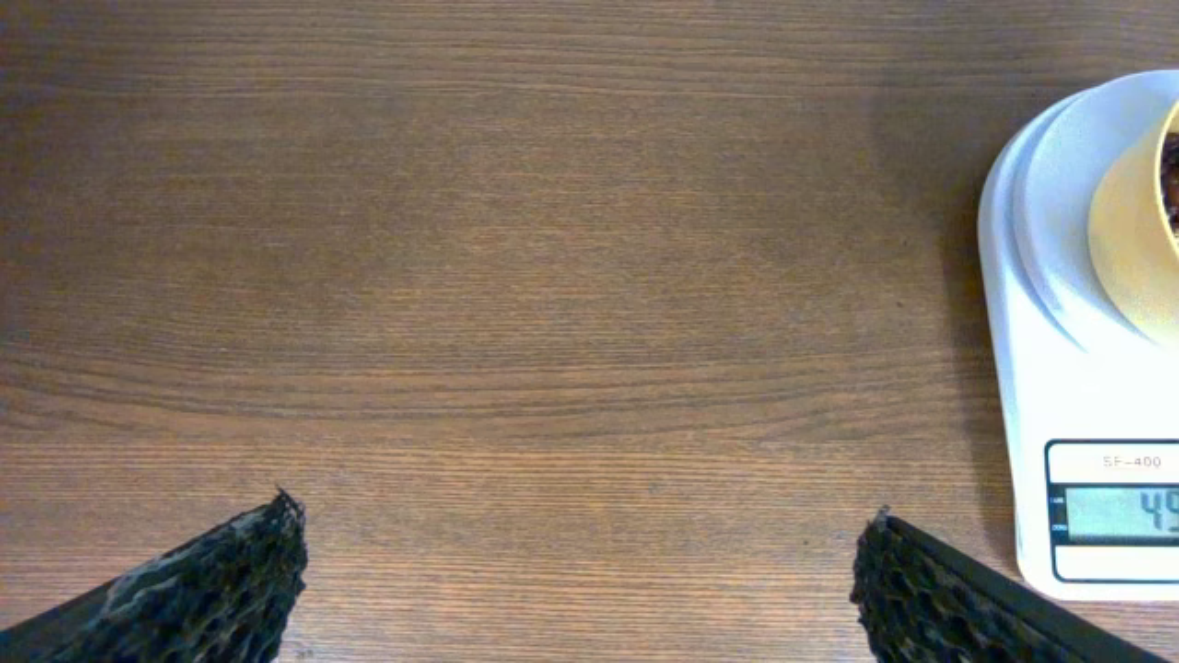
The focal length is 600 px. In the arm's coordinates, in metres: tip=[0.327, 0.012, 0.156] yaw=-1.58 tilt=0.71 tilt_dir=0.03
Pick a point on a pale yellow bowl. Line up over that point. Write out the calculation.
Pale yellow bowl: at (1132, 240)
Where the gripper would land: (600, 507)
Gap right in the picture ≈ 0.195 m
Gap up in the picture ≈ 0.099 m
Picture right, in the arm's axes = (cos(yaw), sin(yaw)) = (cos(-1.58), sin(-1.58)) = (-0.009, -1.000)
Picture up, in the arm's axes = (-sin(yaw), cos(yaw)) = (1.000, -0.009)
Move = gap right × picture right + gap up × picture up = 0.195 × (-0.009, -1.000) + 0.099 × (1.000, -0.009) = (0.097, -0.196) m
Target = tip + move = (0.327, 0.012) + (0.097, -0.196) = (0.424, -0.184) m
Length of the move = √(0.097² + (-0.196)²) = 0.219 m
Lined up already (within 0.02 m)? 0.219 ≥ 0.02, so no
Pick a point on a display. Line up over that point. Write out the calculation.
Display: at (1132, 512)
Where the gripper would land: (600, 507)
Gap right in the picture ≈ 0.211 m
Gap up in the picture ≈ 0.001 m
Picture right, in the arm's axes = (cos(yaw), sin(yaw)) = (cos(-1.58), sin(-1.58)) = (-0.009, -1.000)
Picture up, in the arm's axes = (-sin(yaw), cos(yaw)) = (1.000, -0.009)
Move = gap right × picture right + gap up × picture up = 0.211 × (-0.009, -1.000) + 0.001 × (1.000, -0.009) = (-0.001, -0.211) m
Target = tip + move = (0.327, 0.012) + (-0.001, -0.211) = (0.326, -0.199) m
Length of the move = √((-0.001)² + (-0.211)²) = 0.211 m
Lined up already (within 0.02 m)? 0.211 ≥ 0.02, so no
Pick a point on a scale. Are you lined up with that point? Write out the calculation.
Scale: at (1087, 374)
Where the gripper would land: (600, 507)
Gap right in the picture ≈ 0.200 m
Gap up in the picture ≈ 0.055 m
Picture right, in the arm's axes = (cos(yaw), sin(yaw)) = (cos(-1.58), sin(-1.58)) = (-0.009, -1.000)
Picture up, in the arm's axes = (-sin(yaw), cos(yaw)) = (1.000, -0.009)
Move = gap right × picture right + gap up × picture up = 0.200 × (-0.009, -1.000) + 0.055 × (1.000, -0.009) = (0.053, -0.200) m
Target = tip + move = (0.327, 0.012) + (0.053, -0.200) = (0.380, -0.188) m
Length of the move = √(0.053² + (-0.200)²) = 0.207 m
Lined up (within 0.02 m)? 0.207 ≥ 0.02, so no
